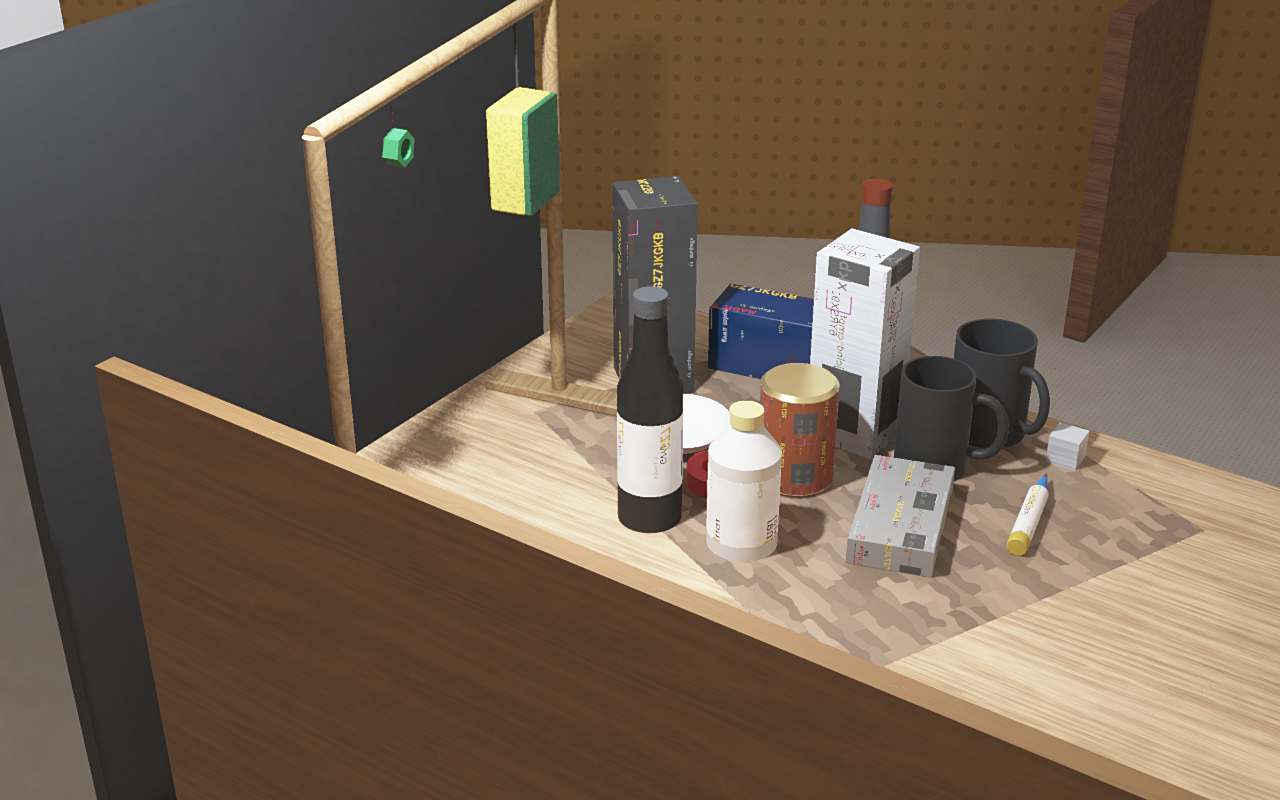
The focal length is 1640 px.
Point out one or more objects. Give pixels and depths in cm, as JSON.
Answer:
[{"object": "mug", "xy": [1002, 377], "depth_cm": 159.9}]

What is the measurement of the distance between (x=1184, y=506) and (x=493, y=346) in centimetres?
84.2

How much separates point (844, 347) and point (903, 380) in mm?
67

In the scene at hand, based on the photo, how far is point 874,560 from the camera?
1.460 m

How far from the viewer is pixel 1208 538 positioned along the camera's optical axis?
1.505 m

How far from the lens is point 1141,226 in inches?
153.67

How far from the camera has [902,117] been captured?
410.3 centimetres

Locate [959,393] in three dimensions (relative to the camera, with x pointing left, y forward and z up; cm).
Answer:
(-29.9, 153.5, 0.6)

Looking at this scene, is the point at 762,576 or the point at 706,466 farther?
the point at 706,466

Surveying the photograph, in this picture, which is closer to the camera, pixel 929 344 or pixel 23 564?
pixel 23 564

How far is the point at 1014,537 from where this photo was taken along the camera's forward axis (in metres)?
1.474

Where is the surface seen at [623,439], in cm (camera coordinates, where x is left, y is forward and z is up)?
(1.5, 147.4, -3.6)

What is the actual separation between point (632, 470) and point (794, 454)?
6.34 inches

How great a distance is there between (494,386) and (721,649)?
28.94 inches

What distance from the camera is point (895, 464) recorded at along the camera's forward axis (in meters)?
1.562

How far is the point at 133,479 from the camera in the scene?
137.4 centimetres

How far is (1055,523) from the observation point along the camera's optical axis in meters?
1.526

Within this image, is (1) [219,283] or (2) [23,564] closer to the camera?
(1) [219,283]
